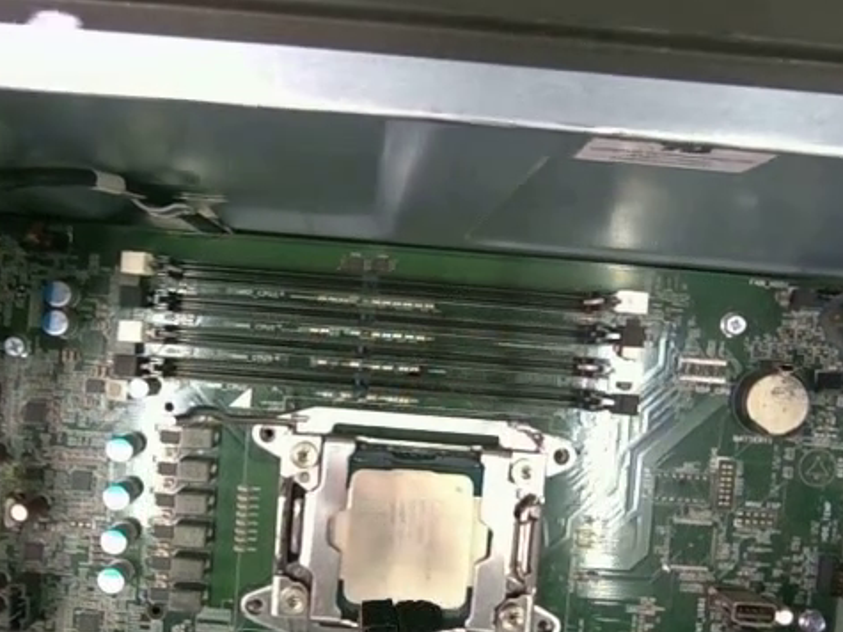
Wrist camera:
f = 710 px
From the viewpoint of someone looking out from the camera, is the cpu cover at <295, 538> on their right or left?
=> Left.
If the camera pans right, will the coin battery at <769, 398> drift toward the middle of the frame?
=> Yes.
